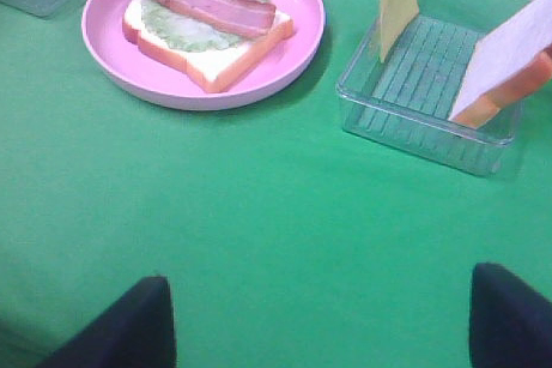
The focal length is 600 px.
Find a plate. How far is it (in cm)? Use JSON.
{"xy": [141, 76], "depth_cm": 49.7}
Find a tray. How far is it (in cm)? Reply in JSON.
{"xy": [431, 46], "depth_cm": 54.8}
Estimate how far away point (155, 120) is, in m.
0.47
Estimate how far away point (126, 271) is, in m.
0.39
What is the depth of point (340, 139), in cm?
47.0
